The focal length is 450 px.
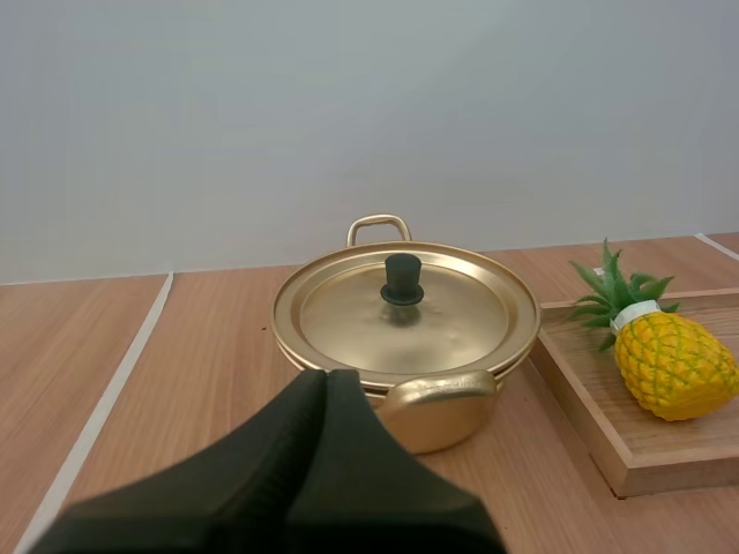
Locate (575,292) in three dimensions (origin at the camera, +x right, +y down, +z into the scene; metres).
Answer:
(0.192, 0.016, 0.434)

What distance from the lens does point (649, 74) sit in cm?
44.1

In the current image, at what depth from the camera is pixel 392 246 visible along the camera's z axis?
354mm

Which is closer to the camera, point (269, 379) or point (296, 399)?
point (296, 399)

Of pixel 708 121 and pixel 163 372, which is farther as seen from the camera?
pixel 708 121

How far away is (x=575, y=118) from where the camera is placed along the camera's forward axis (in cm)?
45.4

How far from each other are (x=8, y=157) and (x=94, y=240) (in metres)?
0.100

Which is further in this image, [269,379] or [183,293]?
[183,293]

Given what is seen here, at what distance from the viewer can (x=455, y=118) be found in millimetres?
439

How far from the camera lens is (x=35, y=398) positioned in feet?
1.057

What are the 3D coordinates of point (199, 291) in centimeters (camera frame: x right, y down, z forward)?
(-18.0, 1.6, 45.1)

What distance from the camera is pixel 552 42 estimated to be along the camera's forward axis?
41.5 cm

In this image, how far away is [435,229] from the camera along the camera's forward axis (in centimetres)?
49.8

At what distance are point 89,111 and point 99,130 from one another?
0.058ft

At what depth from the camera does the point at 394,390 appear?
0.681 feet

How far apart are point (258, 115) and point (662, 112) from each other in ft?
1.347

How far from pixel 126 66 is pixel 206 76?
0.217ft

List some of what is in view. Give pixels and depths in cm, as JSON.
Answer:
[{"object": "pot", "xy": [408, 335], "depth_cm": 25.8}]
